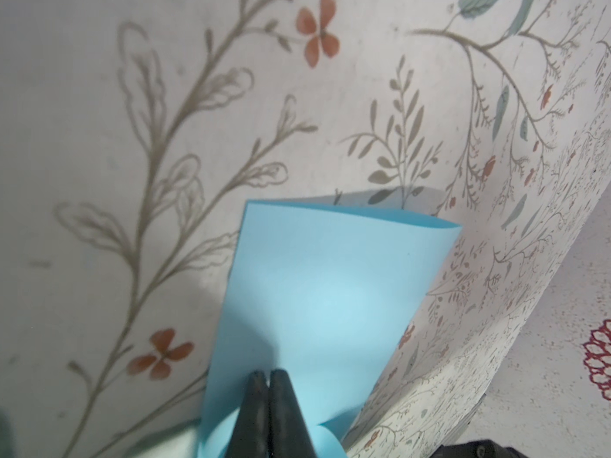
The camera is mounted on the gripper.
how much deeper in the frame is the point at x=474, y=391 than the point at x=608, y=82
Report lengths in millimeters.
Answer: 292 millimeters
how much deeper in the frame is the paper at pixel x=330, y=295 than the point at x=170, y=391
Report lengths in millimeters.
Answer: 24 millimeters
how much deeper in the frame is the point at x=514, y=195 than the point at x=139, y=447
Report lengths in millimeters.
Answer: 131 millimeters
how much deeper in the frame is the point at x=604, y=43 than the point at x=373, y=239
Report lengths in millimeters.
Answer: 98 millimeters
What distance is there between the point at x=608, y=82 and the paper at pixel x=330, y=295 in millimeters?
Answer: 288 millimeters
how far away is the point at x=514, y=195 from the point at x=604, y=43
Report lengths in millimeters.
Answer: 95 millimeters
Judging from the image, how far is the point at x=474, y=391 from the point at x=373, y=239 in millimeters?
Answer: 567 millimeters
Between the point at x=170, y=391 and the point at x=139, y=447, how far is it in millimeters?
Answer: 17 millimeters
